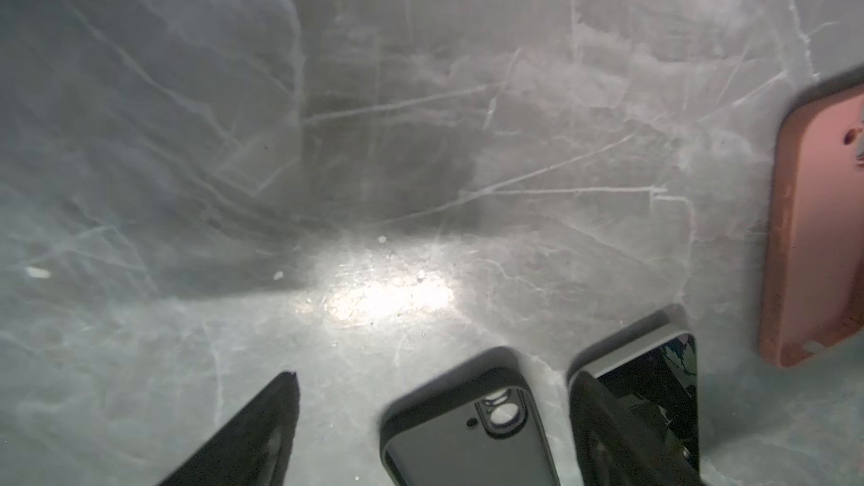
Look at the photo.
In the camera's view, which direction should the gripper travel to reach the phone seen at column 655, row 390, right or left? Answer: Right
Which image half, left or right, should the arm drop a lid in so it shares a side with the phone seen at column 655, row 390? Answer: Right
